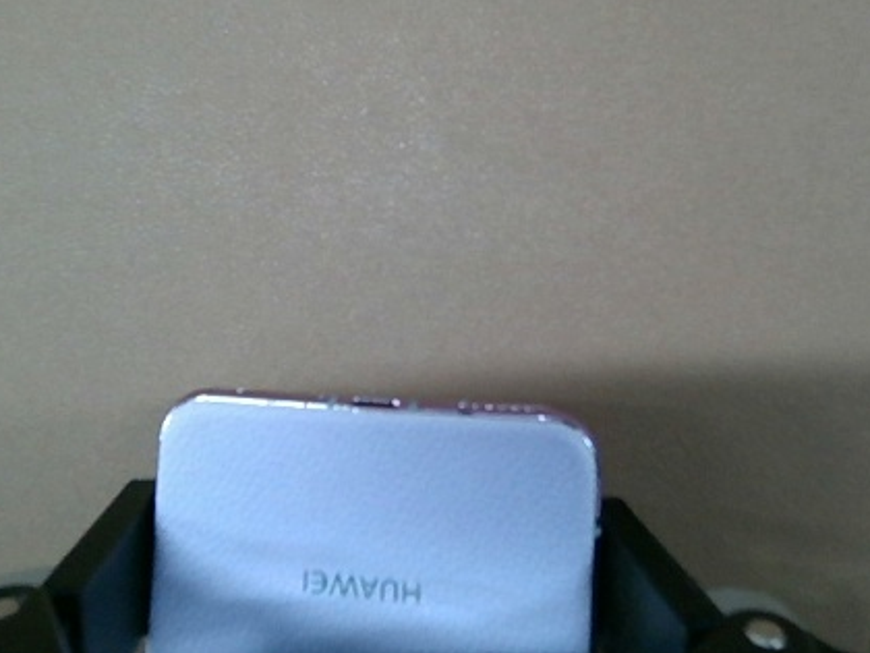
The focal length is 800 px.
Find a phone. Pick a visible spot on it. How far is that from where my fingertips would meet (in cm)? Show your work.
Where the fingertips would meet: at (387, 511), depth: about 16.4 cm
Phone: at (367, 556), depth: about 12.5 cm
Ahead = object depth - fingertip depth = 12.5 - 16.4 = -3.9 cm
Right of the fingertips: about -0.1 cm
Down from the fingertips: about -0.7 cm
Straight-line distance = sqrt(ahead^2 + right^2 + down^2) = sqrt((-3.9)^2 + (-0.1)^2 + (-0.7)^2) = 4.0 cm
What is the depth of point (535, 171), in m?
0.151
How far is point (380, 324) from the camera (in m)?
0.152
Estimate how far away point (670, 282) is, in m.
0.146
